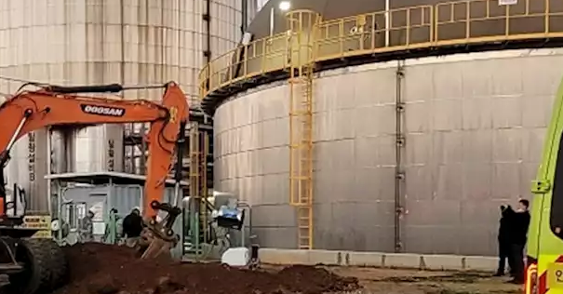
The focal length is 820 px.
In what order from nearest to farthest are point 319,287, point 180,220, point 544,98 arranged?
1. point 319,287
2. point 544,98
3. point 180,220

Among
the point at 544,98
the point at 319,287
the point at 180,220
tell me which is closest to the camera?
the point at 319,287

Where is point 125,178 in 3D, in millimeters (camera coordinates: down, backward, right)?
(975, -25903, -4871)

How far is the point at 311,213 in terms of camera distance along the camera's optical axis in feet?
76.6

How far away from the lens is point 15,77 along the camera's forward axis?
38.6 meters

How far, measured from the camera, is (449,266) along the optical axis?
66.1 feet

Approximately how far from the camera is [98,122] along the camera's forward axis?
1622 cm

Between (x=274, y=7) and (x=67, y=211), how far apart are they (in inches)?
374

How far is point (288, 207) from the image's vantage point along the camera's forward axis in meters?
24.1

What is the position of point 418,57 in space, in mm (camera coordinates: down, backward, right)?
(-2398, -21863, 3656)

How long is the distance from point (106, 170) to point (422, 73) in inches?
552

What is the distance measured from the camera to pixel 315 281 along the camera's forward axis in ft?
47.8

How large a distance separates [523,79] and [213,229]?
10.8 m

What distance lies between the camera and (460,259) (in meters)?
20.1

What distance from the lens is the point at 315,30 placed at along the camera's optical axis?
79.6 ft

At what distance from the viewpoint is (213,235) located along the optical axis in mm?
26051

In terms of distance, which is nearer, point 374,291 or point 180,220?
point 374,291

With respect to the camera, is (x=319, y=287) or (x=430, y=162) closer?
(x=319, y=287)

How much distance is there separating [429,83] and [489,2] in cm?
273

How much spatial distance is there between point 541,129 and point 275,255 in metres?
8.44

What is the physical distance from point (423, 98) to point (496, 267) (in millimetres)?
4927

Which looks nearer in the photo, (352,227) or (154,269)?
(154,269)

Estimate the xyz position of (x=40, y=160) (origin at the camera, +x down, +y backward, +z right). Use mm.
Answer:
(544, -33394, -9643)
